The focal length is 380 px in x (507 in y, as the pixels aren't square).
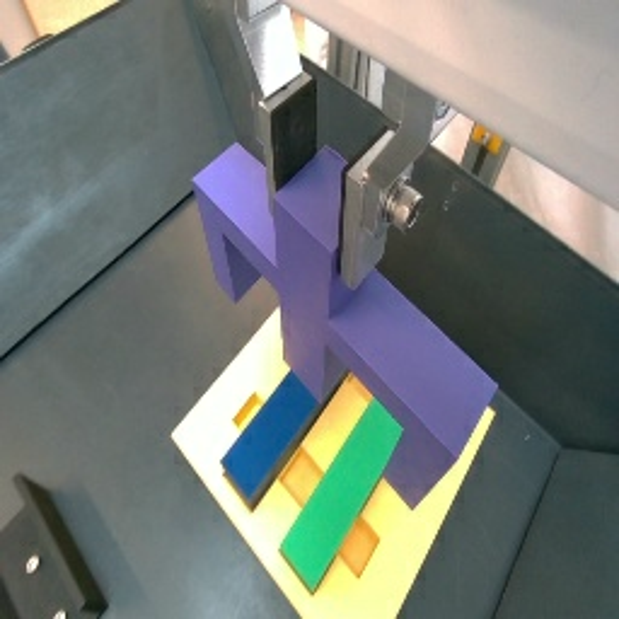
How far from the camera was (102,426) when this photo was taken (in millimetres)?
422

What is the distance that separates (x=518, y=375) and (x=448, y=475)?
0.142 meters

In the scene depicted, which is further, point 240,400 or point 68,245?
point 68,245

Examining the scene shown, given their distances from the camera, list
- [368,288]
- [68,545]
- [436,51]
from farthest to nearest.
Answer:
[68,545] → [368,288] → [436,51]

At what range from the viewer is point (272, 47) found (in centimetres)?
12.8

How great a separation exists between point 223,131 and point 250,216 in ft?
1.465

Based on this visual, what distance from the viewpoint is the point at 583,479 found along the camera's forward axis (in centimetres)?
37.5

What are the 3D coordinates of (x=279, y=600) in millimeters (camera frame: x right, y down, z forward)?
(-22, 208, 356)

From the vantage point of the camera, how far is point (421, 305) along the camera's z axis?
48.8cm

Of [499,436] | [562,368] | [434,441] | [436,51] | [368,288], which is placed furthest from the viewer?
[499,436]

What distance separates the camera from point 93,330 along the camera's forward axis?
0.473 metres

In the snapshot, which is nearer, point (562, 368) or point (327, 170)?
point (327, 170)

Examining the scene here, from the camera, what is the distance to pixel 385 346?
0.534 feet

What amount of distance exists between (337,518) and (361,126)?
0.328 m

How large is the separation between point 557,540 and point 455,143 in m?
0.444

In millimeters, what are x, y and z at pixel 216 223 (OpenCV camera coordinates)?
(-48, -36, 210)

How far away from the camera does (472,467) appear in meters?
0.410

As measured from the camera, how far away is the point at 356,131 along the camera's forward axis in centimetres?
45.9

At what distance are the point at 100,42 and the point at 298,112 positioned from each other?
499 mm

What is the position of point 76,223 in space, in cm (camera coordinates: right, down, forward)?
(-29.5, -8.4, 48.8)

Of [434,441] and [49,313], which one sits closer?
[434,441]

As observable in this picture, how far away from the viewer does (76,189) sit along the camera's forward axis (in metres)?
0.488

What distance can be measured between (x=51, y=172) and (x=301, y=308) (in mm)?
451
